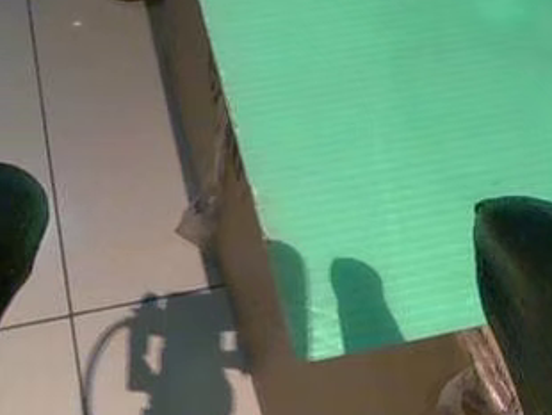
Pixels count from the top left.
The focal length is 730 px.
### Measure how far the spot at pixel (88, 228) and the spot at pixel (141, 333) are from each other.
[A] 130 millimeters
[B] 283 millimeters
A

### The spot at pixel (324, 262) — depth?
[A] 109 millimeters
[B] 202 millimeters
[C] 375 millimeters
B

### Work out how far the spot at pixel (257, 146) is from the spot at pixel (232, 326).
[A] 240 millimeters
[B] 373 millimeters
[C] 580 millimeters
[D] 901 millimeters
C

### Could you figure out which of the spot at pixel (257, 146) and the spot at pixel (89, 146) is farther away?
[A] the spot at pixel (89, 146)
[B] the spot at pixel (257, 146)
A

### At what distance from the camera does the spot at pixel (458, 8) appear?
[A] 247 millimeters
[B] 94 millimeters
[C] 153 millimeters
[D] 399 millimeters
A

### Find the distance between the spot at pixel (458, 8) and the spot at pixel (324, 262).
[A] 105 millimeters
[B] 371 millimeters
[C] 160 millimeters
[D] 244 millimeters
A

